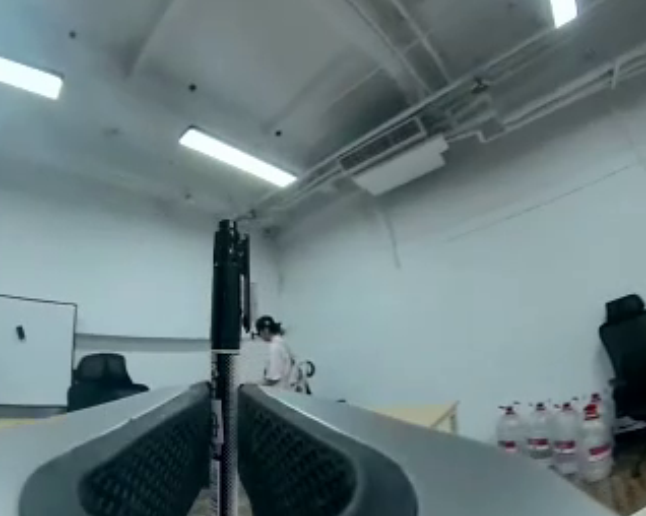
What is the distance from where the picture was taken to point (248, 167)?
8.645 feet

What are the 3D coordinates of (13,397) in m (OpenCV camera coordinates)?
(-2.359, 1.213, 1.527)

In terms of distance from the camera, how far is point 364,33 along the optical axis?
2.170m

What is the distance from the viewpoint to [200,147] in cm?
222.8

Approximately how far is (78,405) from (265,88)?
2.923 m

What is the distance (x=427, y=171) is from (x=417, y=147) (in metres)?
0.502

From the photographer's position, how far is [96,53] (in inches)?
65.99

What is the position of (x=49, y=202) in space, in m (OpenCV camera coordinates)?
(-2.674, -0.550, 2.219)

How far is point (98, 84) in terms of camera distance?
1.920 meters

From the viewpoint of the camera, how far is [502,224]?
299.0 centimetres

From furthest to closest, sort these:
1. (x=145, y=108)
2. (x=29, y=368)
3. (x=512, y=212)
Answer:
(x=512, y=212), (x=145, y=108), (x=29, y=368)

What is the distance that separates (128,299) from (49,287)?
0.828 m

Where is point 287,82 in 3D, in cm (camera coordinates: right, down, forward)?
(-25.8, -162.5, 260.0)

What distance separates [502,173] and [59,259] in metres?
4.486

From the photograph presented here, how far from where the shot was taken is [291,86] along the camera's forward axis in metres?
2.661

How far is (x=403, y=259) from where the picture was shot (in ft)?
11.794

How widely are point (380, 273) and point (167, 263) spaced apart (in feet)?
8.216

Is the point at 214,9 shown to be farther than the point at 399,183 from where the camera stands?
No

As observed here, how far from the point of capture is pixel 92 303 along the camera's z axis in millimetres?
2408

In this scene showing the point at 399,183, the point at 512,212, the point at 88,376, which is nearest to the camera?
the point at 88,376

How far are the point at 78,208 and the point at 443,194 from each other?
3943mm

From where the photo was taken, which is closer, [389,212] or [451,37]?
[451,37]
